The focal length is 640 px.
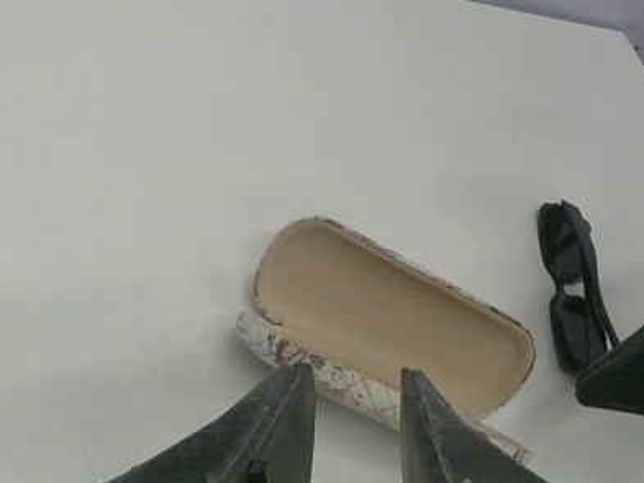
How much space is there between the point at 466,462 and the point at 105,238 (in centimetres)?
26.3

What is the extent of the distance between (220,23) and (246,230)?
0.158 metres

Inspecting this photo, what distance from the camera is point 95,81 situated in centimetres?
36.4

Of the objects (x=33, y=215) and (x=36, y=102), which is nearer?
(x=33, y=215)

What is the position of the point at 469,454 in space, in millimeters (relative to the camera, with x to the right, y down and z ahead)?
(21, 30, 87)

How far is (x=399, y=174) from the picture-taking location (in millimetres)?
439

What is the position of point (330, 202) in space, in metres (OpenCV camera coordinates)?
(0.006, -0.023, 0.396)

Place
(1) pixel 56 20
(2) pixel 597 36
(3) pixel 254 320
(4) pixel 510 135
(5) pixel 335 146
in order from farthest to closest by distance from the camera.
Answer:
1. (2) pixel 597 36
2. (4) pixel 510 135
3. (5) pixel 335 146
4. (1) pixel 56 20
5. (3) pixel 254 320

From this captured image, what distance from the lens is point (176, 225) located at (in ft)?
1.107

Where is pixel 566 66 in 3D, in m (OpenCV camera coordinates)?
(0.245, -0.175, 0.643)

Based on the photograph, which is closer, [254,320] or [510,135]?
[254,320]

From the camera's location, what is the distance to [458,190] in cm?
45.9

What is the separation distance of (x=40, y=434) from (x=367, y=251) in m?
0.164

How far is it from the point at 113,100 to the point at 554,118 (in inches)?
15.35

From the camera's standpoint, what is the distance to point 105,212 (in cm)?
32.3

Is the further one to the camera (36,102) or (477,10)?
(477,10)

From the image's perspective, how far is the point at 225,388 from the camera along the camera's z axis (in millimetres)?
300

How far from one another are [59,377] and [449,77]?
0.387 meters

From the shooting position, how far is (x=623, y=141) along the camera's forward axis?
0.623 m

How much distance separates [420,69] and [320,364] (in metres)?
0.319

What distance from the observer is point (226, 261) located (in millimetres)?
339

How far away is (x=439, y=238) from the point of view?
1.395 feet

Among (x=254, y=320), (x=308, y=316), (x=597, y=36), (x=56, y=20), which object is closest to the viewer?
(x=254, y=320)
